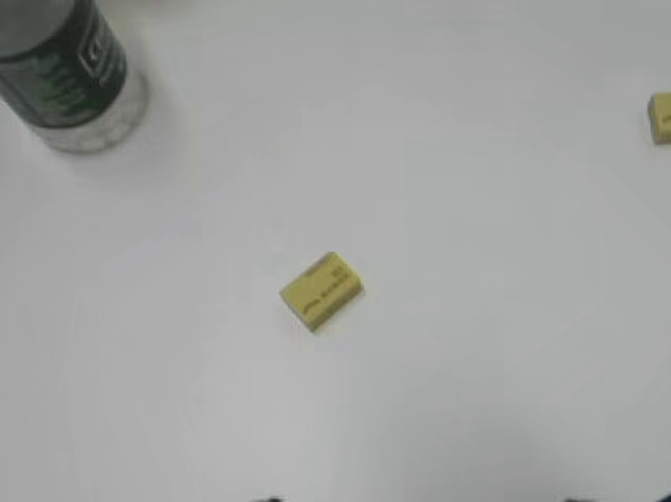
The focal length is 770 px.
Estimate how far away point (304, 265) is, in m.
0.363
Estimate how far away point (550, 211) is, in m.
0.366
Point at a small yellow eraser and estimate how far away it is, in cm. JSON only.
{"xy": [328, 284], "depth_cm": 34.8}
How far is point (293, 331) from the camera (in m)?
0.353
